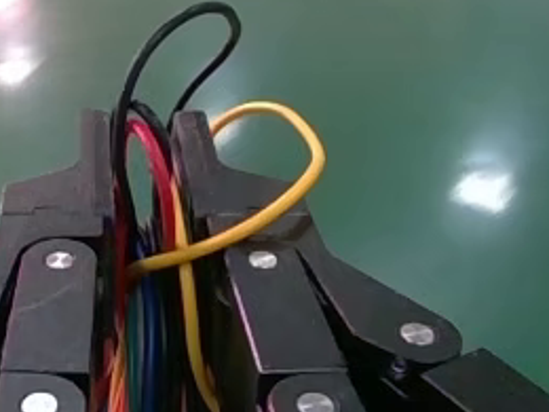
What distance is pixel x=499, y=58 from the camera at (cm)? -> Close to 319.0 cm.
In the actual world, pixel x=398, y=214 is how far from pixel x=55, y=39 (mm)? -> My estimate is 1533 mm.
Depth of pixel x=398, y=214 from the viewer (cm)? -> 248.1 cm from the camera.
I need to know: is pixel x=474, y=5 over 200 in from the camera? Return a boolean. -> False
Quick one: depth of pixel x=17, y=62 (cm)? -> Roughly 317.3 cm.
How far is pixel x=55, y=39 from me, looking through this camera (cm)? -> Somewhere near 332.3 cm.
